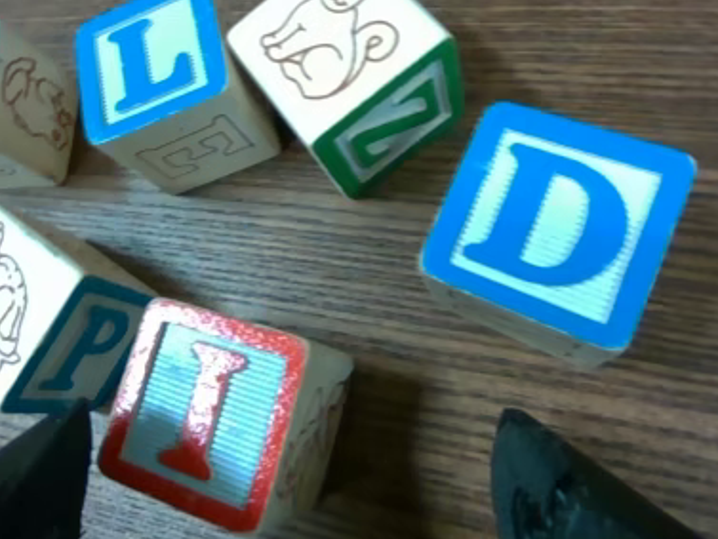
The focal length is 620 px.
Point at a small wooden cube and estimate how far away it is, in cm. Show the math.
Location: (227, 410)
Edges: (196, 516), (252, 324)
Size in pixels = √((252 - 196)² + (516 - 324)²) = 200 px
Actual size ≈ 2.9 cm
Depth = focal length · actual size / size in pixels = 620 · 2.9 / 200 = 9.0 cm
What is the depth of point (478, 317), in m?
0.108
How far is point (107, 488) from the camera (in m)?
0.129
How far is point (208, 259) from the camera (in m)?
0.138
